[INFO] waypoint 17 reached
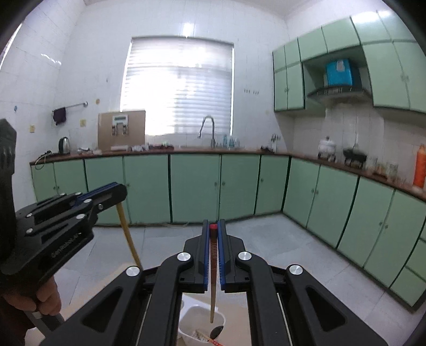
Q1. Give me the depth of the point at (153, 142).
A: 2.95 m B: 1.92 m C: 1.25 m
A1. B

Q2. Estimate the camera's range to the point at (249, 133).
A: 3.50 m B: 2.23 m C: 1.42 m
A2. B

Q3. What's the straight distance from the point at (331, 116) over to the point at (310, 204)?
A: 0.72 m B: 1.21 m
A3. B

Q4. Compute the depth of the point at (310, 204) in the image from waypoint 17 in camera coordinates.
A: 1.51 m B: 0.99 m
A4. A

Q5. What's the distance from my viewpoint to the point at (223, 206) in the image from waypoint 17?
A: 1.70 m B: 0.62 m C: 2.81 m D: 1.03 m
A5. A

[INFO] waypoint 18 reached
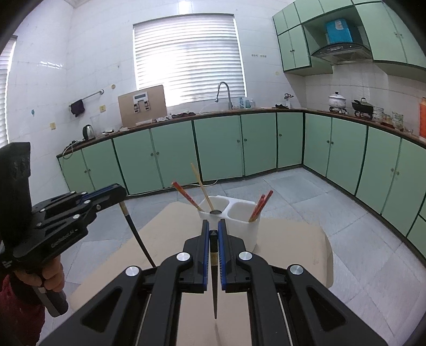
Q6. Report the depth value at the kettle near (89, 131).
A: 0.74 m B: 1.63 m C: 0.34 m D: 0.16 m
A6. B

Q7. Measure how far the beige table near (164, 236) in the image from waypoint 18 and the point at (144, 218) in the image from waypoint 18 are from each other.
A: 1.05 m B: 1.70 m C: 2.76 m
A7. A

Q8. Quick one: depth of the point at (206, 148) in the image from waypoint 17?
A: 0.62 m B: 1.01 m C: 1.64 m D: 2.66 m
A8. C

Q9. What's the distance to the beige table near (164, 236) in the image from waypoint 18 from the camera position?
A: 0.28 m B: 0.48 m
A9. B

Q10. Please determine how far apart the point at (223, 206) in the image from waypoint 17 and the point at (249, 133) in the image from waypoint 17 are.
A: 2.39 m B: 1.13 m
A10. B

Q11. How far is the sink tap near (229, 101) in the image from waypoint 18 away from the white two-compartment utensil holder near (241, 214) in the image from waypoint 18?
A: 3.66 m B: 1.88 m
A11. B

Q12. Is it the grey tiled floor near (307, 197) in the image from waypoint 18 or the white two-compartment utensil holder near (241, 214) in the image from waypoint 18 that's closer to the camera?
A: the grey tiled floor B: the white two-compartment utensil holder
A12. B

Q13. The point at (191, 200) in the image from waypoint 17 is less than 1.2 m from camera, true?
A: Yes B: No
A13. B

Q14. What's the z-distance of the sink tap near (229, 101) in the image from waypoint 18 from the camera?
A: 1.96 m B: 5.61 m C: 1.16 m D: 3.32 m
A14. A

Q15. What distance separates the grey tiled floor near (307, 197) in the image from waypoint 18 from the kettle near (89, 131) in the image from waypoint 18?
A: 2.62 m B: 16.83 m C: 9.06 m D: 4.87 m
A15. A

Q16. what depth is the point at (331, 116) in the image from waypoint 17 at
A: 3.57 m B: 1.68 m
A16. B

